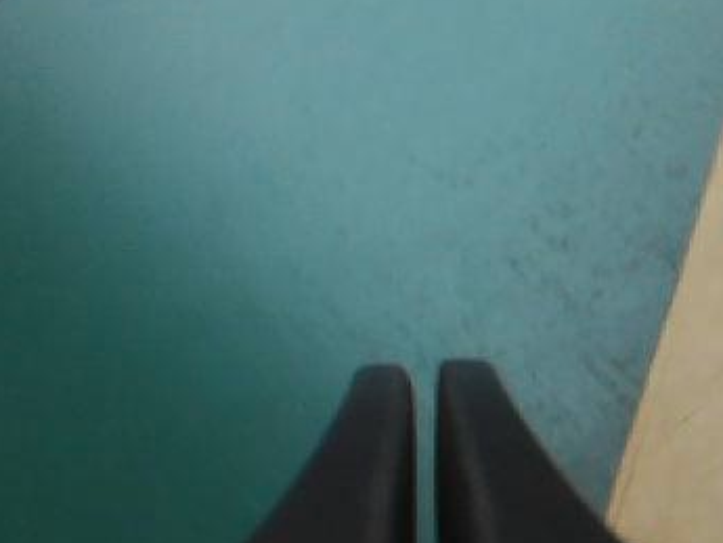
Input: Camera distance of point (579, 539)?
Output: 3.2 inches
Input: Camera distance of point (497, 495)?
Output: 3.5 inches
Input: Camera distance of point (162, 349)?
Output: 11.4 inches
